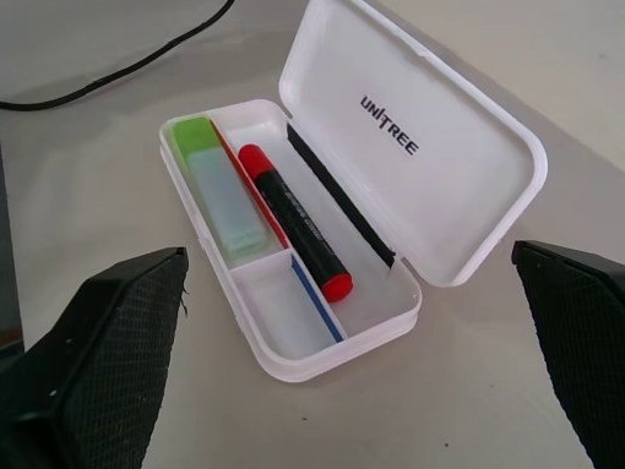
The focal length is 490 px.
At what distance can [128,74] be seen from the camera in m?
0.388

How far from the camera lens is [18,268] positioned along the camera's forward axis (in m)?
0.265

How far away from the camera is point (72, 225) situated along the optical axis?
0.288 metres

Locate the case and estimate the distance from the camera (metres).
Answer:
(346, 159), 0.299 metres

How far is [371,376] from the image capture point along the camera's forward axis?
226 mm

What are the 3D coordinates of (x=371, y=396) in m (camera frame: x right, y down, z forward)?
(0.027, 0.073, 0.220)

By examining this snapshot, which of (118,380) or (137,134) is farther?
(137,134)

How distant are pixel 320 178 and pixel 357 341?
0.122 meters

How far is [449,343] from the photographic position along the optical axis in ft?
0.782

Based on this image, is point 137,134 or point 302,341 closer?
point 302,341

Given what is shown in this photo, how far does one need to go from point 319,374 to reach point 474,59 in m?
0.357

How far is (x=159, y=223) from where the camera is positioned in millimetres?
290

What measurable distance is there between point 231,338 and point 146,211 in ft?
0.355

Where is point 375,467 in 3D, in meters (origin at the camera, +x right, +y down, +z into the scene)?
(0.026, 0.095, 0.199)

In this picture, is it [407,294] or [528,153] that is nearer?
[528,153]

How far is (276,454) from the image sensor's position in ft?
0.661

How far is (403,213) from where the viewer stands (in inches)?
10.28

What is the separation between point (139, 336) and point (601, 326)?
7.1 cm
